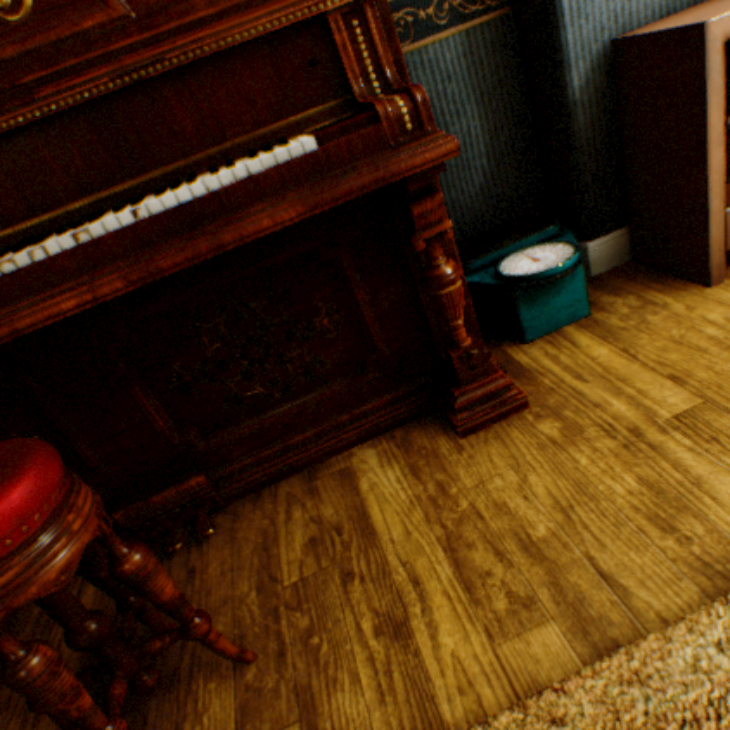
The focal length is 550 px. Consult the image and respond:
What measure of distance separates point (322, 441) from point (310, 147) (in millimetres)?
1032

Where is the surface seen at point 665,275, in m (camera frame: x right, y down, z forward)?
(1.32, -0.38, 2.36)

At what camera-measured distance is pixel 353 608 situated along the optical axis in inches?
55.9

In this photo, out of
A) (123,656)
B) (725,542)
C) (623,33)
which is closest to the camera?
(725,542)

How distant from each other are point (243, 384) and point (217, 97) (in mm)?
863

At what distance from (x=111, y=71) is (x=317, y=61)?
497mm

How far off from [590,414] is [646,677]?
3.02 ft

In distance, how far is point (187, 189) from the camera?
4.65 feet

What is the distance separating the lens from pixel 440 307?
179 cm

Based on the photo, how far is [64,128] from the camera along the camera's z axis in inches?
60.1

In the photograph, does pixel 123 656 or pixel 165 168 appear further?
pixel 165 168

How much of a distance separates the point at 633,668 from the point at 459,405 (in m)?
1.02

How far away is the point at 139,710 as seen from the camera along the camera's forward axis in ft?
4.59

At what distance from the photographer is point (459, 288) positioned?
1769 millimetres

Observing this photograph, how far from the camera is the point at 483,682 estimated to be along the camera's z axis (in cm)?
110

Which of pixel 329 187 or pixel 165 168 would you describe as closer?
pixel 329 187

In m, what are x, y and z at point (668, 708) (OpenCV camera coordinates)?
(0.56, 0.63, 0.89)

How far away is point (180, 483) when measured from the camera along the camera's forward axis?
1999mm

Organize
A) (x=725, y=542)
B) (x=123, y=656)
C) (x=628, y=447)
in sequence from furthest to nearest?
1. (x=628, y=447)
2. (x=123, y=656)
3. (x=725, y=542)

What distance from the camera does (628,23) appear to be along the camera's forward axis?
224cm

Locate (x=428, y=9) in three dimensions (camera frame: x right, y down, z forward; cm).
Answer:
(27, -140, 240)

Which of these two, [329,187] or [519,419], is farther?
[519,419]

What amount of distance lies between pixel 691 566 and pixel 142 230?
1493mm
